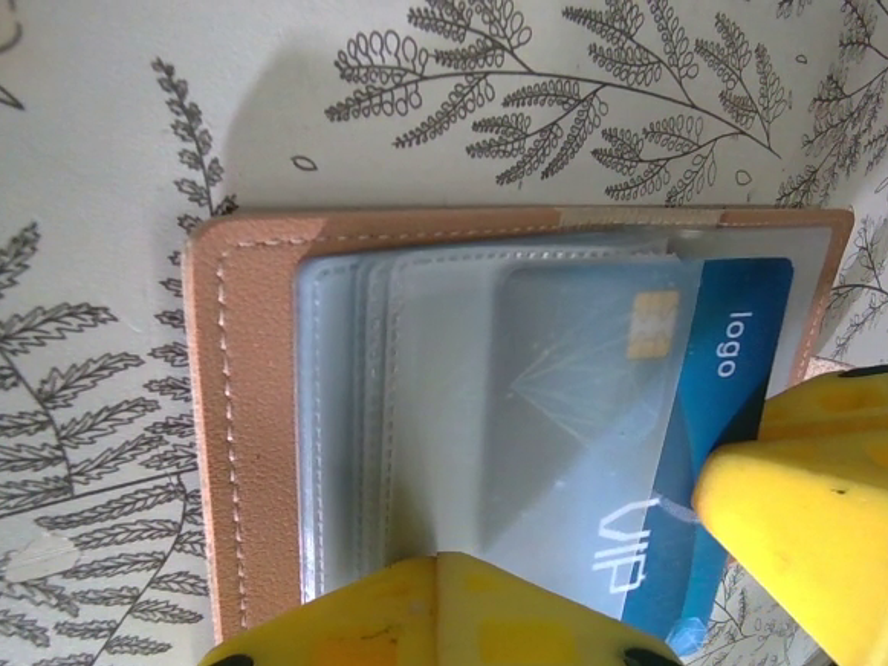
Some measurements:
**How far must the arm move sideways so the gripper is aligned with the card holder @ (246, 459) (cm)?**
Left by 2.5 cm

**left or right of the gripper, the blue credit card @ (728, 367)?**
Right

**How far is the blue credit card @ (728, 367) in front of your fingers, counting only the direction they point (cm)?**
2.5 cm

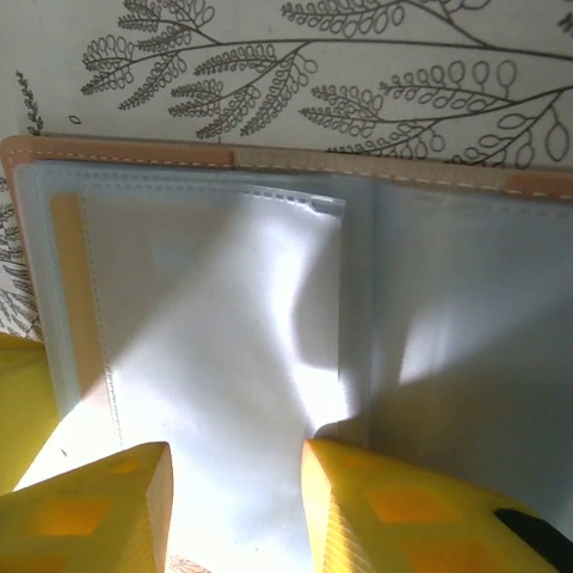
**How far must the arm move sideways so the gripper is aligned with the pocket @ (66, 276) (cm)?**
Left by 4.0 cm

**How far is the pocket @ (66, 276) in front of your fingers, counting only the direction they point (cm)?**
3.0 cm

